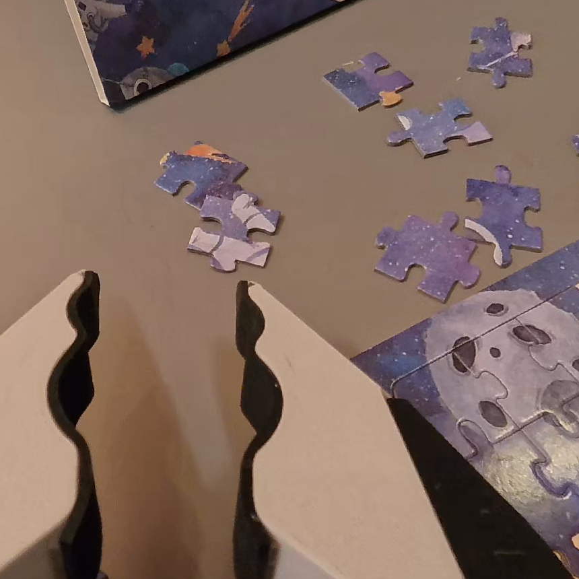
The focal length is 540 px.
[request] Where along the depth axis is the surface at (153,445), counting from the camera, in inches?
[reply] Close to 6.6 inches.
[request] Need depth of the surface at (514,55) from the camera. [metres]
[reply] 0.291 metres from the camera.
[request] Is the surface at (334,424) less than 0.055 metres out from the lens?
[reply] no
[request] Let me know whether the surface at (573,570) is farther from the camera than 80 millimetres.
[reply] yes
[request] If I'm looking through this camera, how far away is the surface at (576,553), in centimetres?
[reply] The depth is 16.9 centimetres.
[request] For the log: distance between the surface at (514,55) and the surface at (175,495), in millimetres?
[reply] Looks like 253 millimetres.
